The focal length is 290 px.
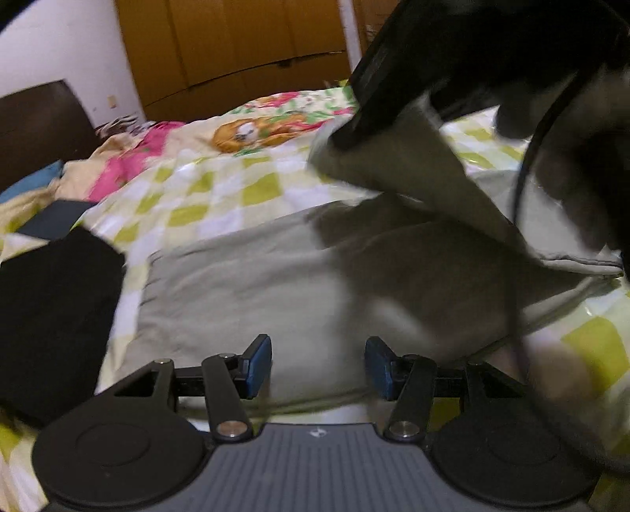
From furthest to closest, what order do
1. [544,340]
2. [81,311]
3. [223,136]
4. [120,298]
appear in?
[223,136] > [120,298] > [81,311] > [544,340]

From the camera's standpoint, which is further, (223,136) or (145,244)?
(223,136)

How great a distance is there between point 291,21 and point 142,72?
3.841 feet

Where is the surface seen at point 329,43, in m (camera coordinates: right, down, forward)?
(0.087, -1.702, 1.696)

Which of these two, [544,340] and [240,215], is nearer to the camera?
[544,340]

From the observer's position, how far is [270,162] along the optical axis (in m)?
0.417

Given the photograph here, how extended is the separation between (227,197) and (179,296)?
7.98 inches

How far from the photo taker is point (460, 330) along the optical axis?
0.494 feet

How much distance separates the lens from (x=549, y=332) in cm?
15.6

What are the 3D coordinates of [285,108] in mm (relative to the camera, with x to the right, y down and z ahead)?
(-110, -556, 886)

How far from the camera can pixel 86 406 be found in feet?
0.178

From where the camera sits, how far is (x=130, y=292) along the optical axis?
271 millimetres

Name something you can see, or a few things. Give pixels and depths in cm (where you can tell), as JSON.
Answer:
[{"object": "folded black garment", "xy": [51, 323]}, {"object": "cartoon-print quilt", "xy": [252, 130], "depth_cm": 67.3}, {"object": "checked bedsheet", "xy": [205, 189], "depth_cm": 43.5}, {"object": "dark headboard", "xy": [36, 126]}]

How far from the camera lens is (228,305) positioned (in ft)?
0.676

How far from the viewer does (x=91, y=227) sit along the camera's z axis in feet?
1.318

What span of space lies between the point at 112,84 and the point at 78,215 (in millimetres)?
1642

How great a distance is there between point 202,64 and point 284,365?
7.521ft

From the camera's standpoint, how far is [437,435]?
0.183 ft
